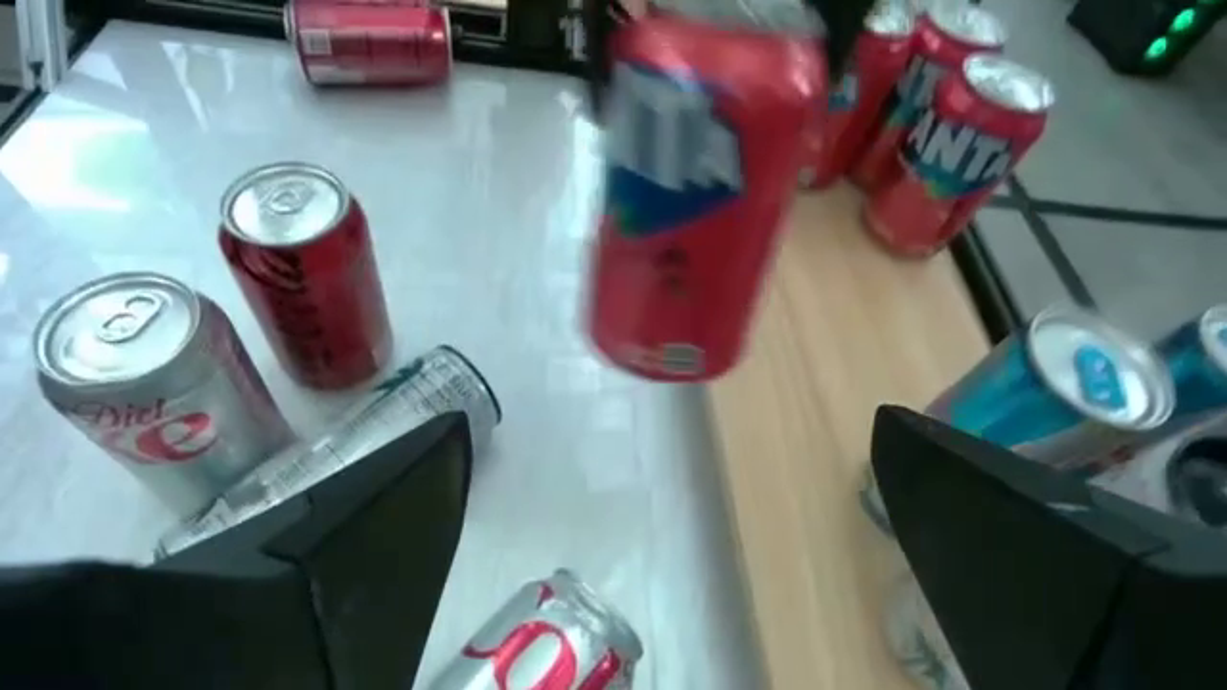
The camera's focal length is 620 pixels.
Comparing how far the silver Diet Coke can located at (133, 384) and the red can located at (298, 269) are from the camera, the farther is the red can.
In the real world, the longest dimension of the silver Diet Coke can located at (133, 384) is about 10.2cm.
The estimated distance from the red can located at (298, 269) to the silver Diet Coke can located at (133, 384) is 7.8cm.
